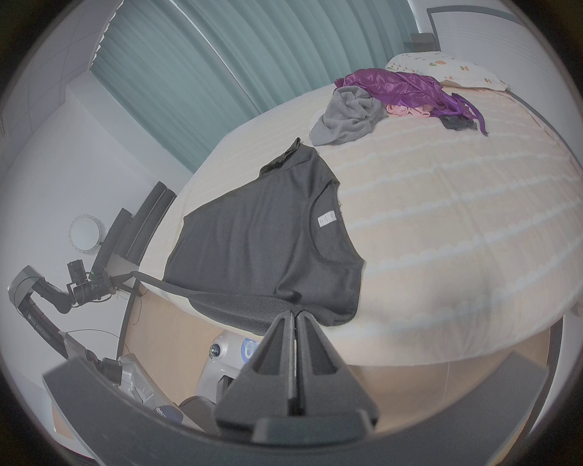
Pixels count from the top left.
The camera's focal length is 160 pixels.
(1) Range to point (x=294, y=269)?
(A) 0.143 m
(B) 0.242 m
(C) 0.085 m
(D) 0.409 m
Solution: (B) 0.242 m
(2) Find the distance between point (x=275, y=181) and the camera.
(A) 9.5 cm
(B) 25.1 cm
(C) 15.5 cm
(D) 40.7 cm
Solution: (D) 40.7 cm
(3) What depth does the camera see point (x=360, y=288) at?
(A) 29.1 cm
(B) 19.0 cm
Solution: (B) 19.0 cm
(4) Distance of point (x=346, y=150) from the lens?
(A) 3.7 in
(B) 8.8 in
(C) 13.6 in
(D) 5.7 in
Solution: (C) 13.6 in
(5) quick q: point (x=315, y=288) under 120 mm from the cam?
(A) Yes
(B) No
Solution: (B) No
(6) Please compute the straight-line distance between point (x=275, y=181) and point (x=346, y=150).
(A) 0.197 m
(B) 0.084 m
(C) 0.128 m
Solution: (A) 0.197 m
